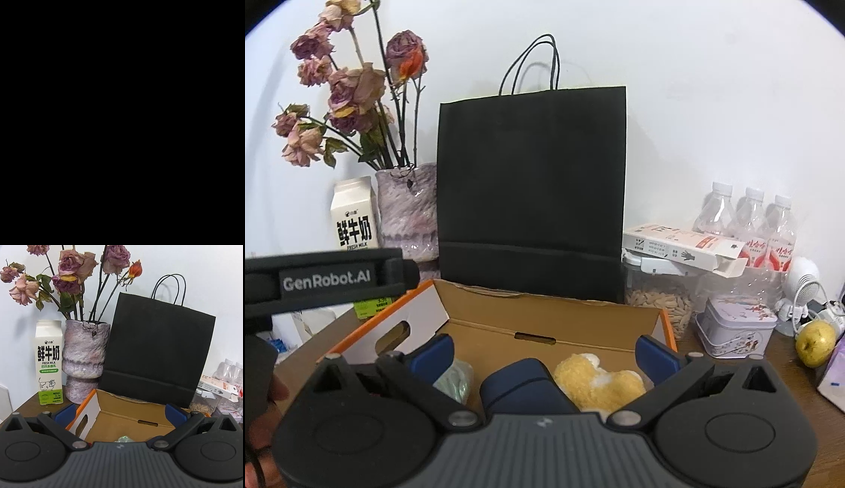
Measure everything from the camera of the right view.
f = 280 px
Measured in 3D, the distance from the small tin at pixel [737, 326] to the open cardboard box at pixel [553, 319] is 24.7cm.
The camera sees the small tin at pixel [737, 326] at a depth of 29.6cm.
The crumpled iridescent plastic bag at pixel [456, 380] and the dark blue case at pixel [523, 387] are 6.6cm apart.
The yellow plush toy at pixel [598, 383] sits 22.2cm from the camera.
